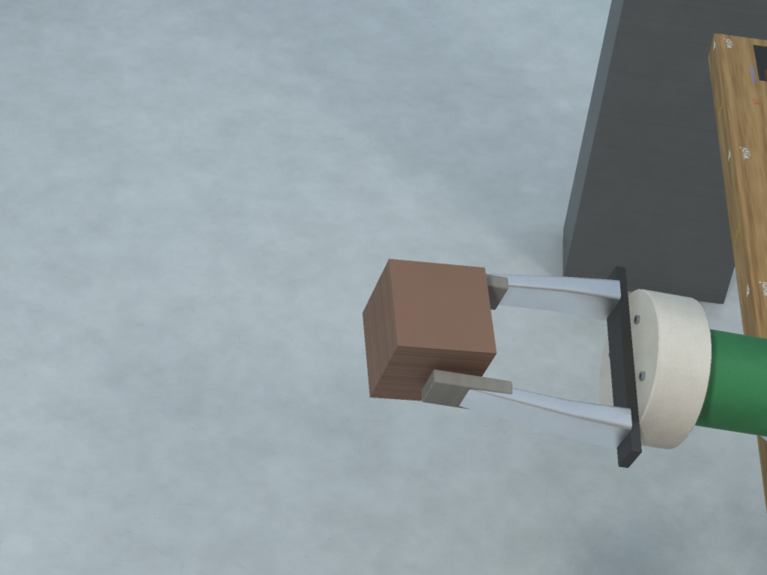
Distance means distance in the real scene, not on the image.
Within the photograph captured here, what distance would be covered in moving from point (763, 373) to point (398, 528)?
1.286 m

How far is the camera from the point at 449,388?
2.670 feet

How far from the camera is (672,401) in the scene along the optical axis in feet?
2.712

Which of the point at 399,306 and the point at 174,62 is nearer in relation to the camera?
the point at 399,306

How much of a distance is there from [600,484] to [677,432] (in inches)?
54.40

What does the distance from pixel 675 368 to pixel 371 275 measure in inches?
66.49

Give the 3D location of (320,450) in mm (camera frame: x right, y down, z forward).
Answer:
(-83, 215, 2195)

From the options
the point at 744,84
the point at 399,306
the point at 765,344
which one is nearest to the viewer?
the point at 399,306

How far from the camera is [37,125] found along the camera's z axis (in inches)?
107.33

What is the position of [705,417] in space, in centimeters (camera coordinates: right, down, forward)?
(16.5, 6.7, 85.4)

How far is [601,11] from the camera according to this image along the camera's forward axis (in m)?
3.241

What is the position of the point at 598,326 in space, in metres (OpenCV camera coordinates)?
(0.319, 0.057, 2.464)

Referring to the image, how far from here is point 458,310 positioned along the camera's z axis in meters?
0.818

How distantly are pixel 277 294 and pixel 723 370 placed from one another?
1.632 m

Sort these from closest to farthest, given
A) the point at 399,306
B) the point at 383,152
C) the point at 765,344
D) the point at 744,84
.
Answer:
the point at 399,306, the point at 765,344, the point at 744,84, the point at 383,152

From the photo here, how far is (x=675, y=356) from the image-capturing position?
0.825 m

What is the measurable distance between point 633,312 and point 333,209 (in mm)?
1780

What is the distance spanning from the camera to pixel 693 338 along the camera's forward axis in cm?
83.1

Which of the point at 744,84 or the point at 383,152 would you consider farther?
the point at 383,152

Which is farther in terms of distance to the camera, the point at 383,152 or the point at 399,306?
the point at 383,152

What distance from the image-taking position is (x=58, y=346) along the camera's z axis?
7.557 feet

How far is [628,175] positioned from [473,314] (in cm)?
162.8

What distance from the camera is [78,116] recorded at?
2760 millimetres
